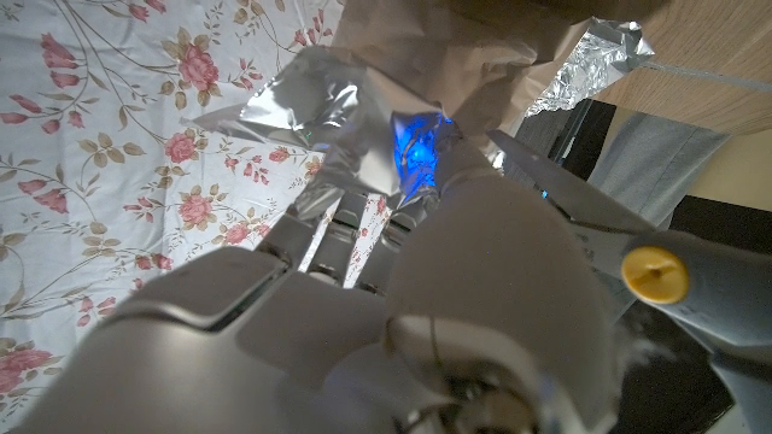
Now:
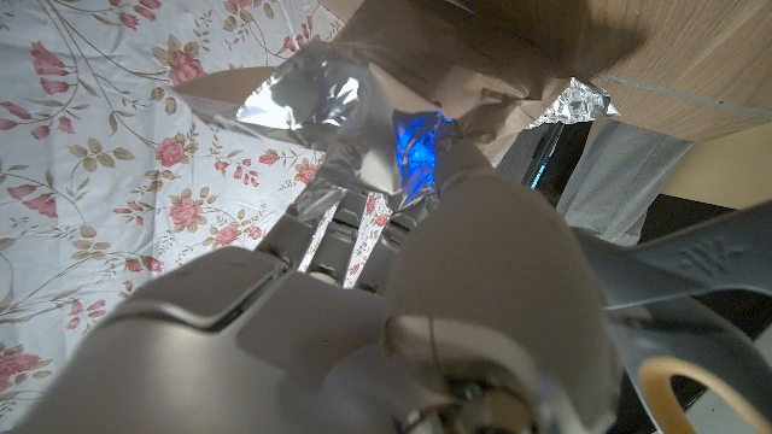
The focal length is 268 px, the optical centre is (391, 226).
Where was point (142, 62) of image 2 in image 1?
[152, 55]
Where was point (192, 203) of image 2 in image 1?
[202, 200]
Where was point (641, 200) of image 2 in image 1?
[666, 200]
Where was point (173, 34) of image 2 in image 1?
[183, 27]
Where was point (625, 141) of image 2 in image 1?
[649, 139]
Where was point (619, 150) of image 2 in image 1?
[642, 148]
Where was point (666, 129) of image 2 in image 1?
[704, 121]
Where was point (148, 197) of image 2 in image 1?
[158, 193]
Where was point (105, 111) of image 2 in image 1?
[115, 105]
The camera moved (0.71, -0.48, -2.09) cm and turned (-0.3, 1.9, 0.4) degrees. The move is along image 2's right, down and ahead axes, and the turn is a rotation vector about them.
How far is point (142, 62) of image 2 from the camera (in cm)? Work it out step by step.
Same point in image 1: (152, 55)
Lens distortion: small, but non-square pixels can throw off triangulation
Estimated depth ≈ 40.5 cm
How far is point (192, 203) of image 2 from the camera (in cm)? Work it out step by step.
Same point in image 1: (202, 200)
Lens distortion: small
Without the rotation = (202, 200) rotated by (0.3, -1.9, -0.4) degrees = (188, 199)
Disparity in x = 188 - 192 = -4 px, too small to triangulate
Estimated depth ≈ 54.4 cm
